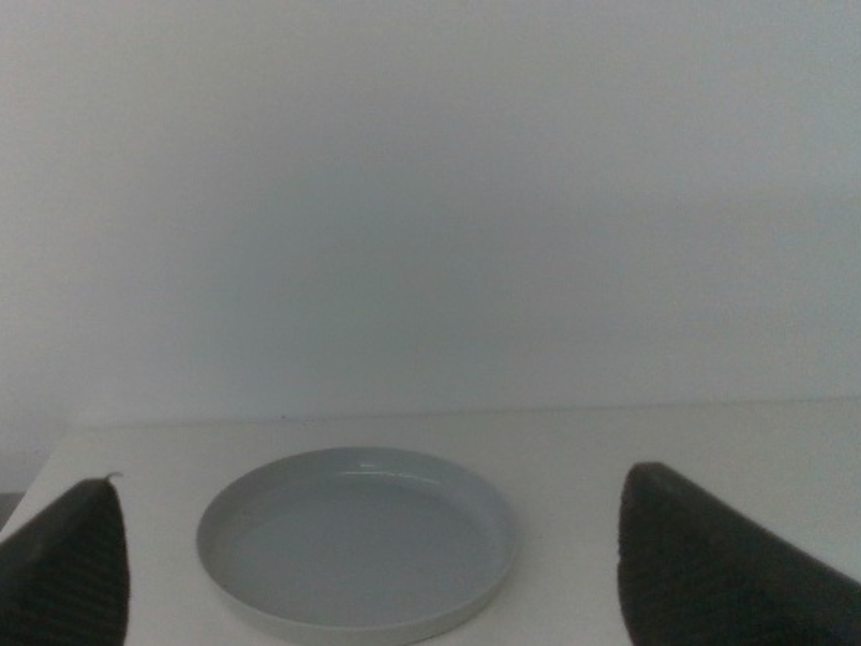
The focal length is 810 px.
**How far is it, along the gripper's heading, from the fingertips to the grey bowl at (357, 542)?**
around 12 in

